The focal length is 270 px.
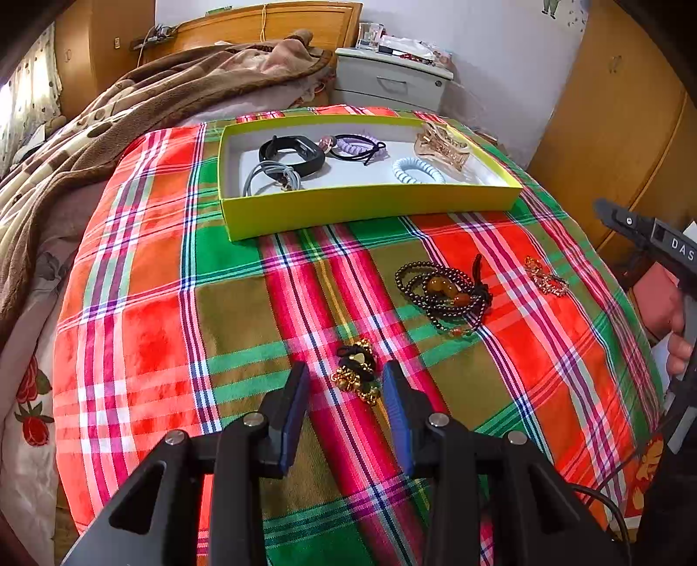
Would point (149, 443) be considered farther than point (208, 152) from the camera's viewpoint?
No

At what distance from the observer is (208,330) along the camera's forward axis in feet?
0.425

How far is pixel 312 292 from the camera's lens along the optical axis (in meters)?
0.152

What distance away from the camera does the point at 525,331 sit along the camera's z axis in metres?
0.158

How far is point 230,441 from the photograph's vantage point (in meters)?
0.065

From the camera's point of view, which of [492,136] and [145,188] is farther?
[492,136]

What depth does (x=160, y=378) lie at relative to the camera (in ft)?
0.362

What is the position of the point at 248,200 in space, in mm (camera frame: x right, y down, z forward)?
(-57, -59, 144)

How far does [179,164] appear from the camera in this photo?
0.215 m

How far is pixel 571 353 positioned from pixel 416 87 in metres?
0.922

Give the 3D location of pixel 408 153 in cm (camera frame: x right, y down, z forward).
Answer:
(7.5, -17.0, 27.3)

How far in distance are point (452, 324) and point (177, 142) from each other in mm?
349

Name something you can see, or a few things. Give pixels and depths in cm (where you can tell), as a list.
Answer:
- brown blanket [131,100]
- gold chain [545,277]
- dark bead necklace [444,290]
- purple hair tie [357,146]
- plaid cloth [144,322]: 12.4 cm
- black band [292,155]

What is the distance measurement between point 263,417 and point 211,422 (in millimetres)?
51

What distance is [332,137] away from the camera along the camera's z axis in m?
0.239

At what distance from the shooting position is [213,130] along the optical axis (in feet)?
0.849

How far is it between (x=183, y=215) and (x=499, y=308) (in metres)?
0.247

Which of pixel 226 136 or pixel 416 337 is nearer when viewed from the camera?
pixel 416 337
